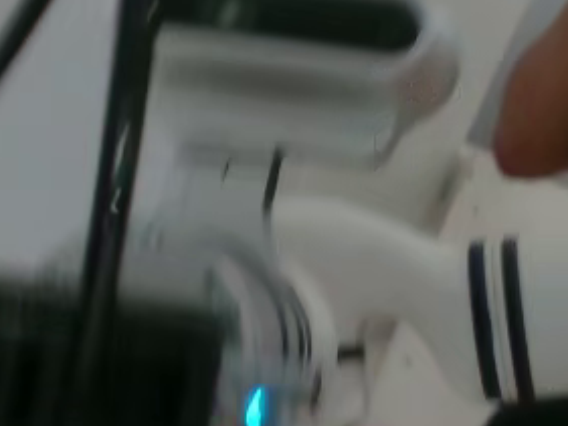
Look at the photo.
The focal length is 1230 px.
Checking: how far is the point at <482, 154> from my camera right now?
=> approximately 5.2 feet
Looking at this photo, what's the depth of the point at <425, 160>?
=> approximately 5.3 feet
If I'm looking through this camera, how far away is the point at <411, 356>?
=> approximately 5.6 feet
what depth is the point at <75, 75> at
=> approximately 2.2 feet
